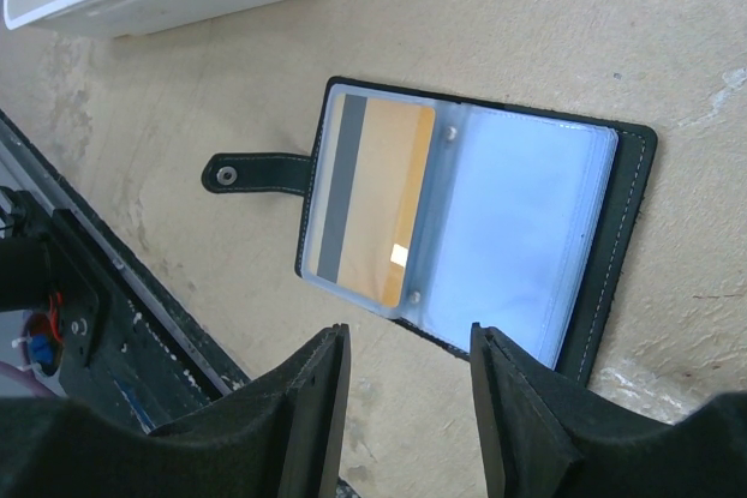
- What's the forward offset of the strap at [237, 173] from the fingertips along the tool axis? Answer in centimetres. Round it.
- 11 cm
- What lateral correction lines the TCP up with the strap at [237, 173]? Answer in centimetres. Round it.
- Left 9 cm
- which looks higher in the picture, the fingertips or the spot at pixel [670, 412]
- The fingertips
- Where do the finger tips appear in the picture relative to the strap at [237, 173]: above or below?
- Below
